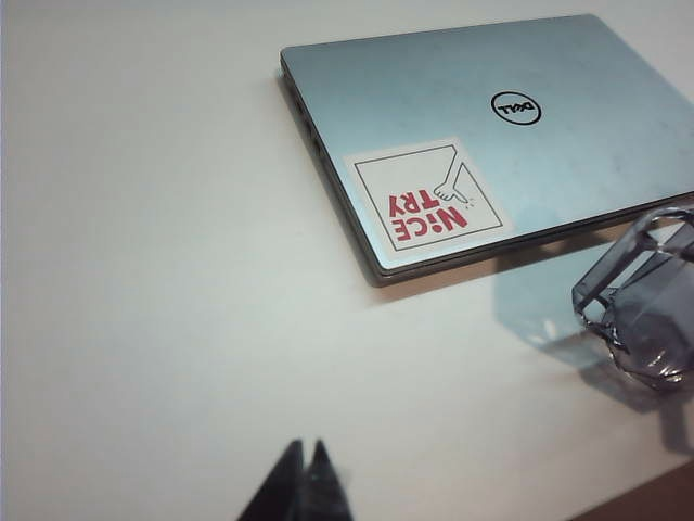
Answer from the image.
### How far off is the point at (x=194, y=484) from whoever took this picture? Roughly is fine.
9 in

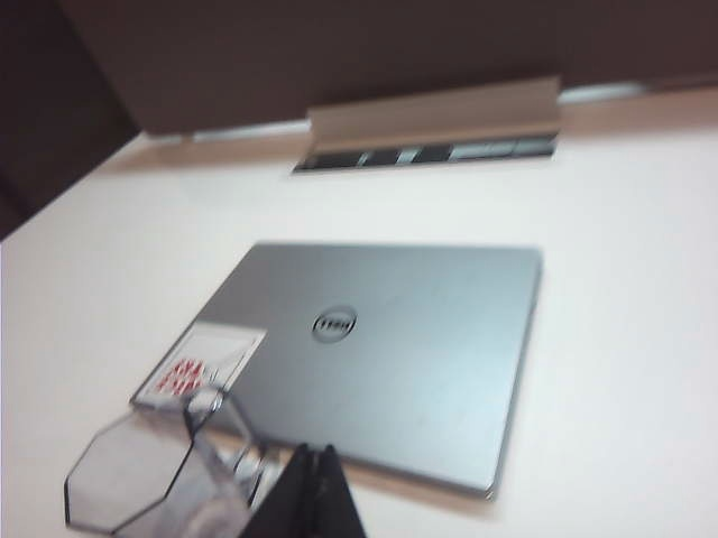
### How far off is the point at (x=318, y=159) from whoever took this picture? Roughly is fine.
30 in

